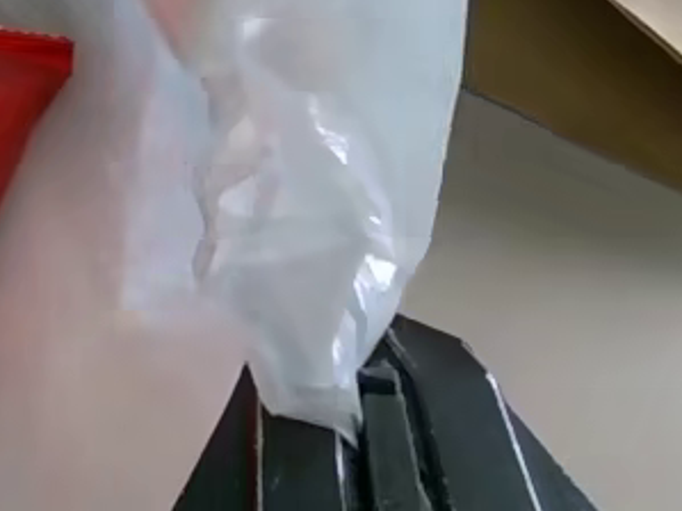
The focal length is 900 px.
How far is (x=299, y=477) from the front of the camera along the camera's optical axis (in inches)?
2.54

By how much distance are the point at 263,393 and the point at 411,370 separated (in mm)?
13

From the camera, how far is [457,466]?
6.6 centimetres

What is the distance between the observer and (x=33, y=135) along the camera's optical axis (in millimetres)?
156

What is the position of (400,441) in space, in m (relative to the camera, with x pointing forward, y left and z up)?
(0.068, -0.004, -0.014)

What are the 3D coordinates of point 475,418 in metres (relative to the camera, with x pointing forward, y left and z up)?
(0.070, -0.010, -0.013)

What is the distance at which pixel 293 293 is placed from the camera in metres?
0.072

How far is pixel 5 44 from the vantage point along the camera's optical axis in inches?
6.27

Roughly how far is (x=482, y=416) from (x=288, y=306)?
0.057 feet

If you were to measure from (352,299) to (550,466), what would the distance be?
2.0cm

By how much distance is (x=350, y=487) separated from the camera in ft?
0.214

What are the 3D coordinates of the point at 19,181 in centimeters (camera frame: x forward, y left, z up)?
(15.0, 5.5, 1.3)

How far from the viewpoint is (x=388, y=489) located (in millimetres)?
65

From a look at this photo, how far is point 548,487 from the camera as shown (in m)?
0.066

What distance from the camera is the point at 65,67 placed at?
16.2 centimetres
